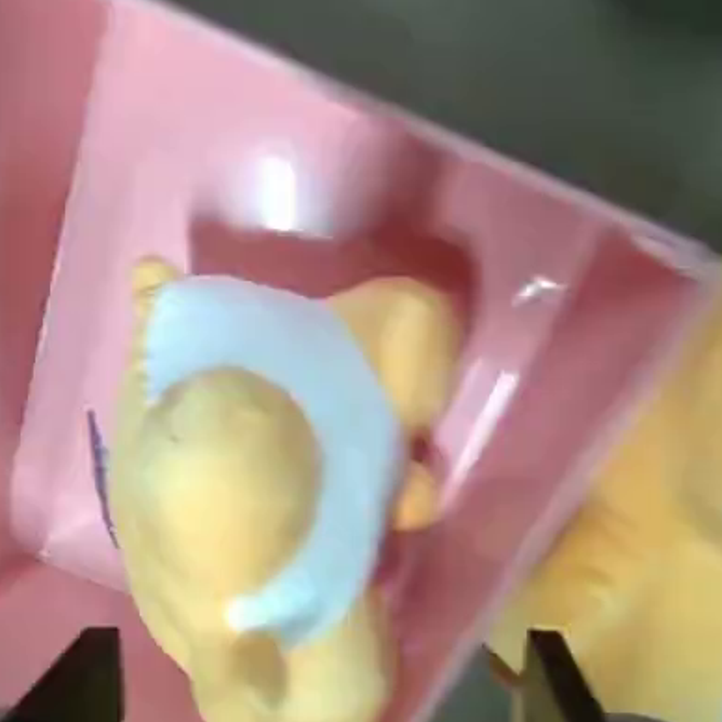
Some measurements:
1. Would the tool's pointing direction hit within 0.014 m of the doll at (261, 548)? (Y/N)
N
2. How deep is the doll at (261, 548) relative to the fingertips, in the gripper's pointing direction (meters)?
about 0.075 m
